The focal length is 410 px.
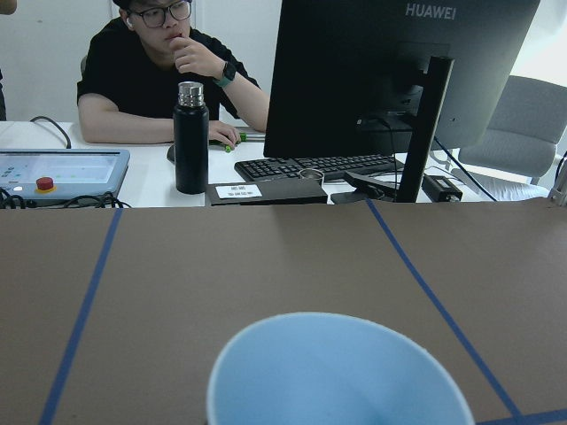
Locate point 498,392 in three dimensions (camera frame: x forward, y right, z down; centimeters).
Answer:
(38.7, 20.4, 17.3)

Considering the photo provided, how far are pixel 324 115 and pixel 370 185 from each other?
21.1cm

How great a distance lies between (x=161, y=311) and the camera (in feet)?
1.439

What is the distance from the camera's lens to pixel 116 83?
3.607 feet

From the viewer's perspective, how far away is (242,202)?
73.5cm

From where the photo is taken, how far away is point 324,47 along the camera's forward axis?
66.8 cm

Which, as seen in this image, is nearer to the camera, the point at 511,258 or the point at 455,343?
the point at 455,343

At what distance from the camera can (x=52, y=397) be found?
0.342 m

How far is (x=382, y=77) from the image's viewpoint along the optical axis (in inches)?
28.79

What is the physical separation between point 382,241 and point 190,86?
1.547ft

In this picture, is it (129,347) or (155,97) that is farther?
(155,97)

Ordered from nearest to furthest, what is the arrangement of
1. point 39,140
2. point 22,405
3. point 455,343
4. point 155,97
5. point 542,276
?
point 22,405 → point 455,343 → point 542,276 → point 39,140 → point 155,97

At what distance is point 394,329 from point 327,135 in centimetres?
41.6

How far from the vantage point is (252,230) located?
590mm

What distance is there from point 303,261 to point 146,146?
70.7cm

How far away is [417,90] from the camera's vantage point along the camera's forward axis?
0.773 m

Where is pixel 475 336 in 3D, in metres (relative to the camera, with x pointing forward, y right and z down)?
(0.448, 0.210, 0.138)

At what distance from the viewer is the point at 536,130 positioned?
1923 mm

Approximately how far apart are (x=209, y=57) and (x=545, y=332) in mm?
957

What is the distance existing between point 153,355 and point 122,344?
0.111 ft

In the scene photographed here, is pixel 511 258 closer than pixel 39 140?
Yes

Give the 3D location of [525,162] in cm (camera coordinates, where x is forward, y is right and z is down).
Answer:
(196.6, 116.7, -23.4)

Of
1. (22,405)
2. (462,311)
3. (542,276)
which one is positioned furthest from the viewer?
(542,276)
